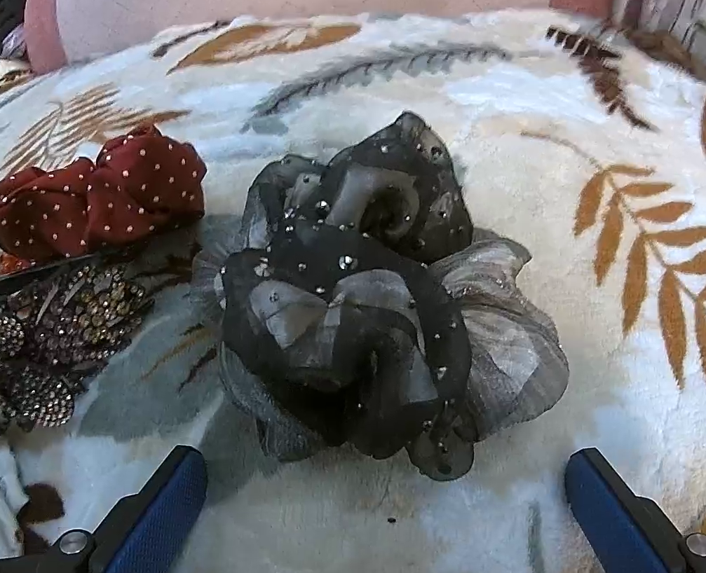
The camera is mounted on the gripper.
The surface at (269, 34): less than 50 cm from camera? Yes.
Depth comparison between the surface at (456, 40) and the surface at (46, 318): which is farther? The surface at (456, 40).
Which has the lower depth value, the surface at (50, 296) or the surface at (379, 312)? The surface at (379, 312).
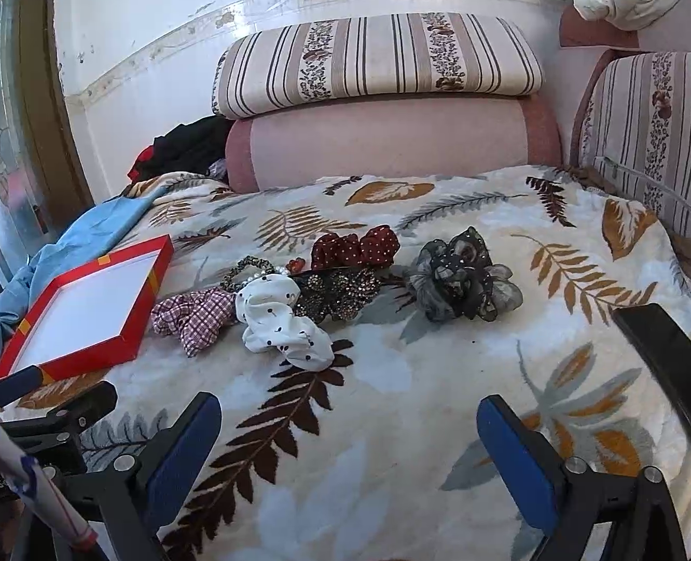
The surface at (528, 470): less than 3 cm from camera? No.
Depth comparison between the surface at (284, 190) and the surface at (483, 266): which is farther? The surface at (284, 190).
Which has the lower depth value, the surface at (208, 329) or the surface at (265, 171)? The surface at (208, 329).
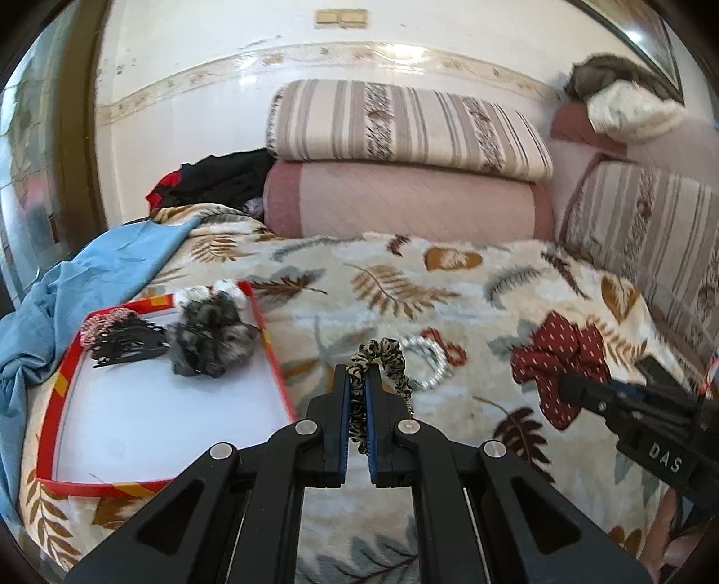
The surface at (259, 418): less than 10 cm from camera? No.
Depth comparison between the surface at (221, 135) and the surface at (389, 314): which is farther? The surface at (221, 135).
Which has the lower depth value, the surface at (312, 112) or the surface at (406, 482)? The surface at (406, 482).
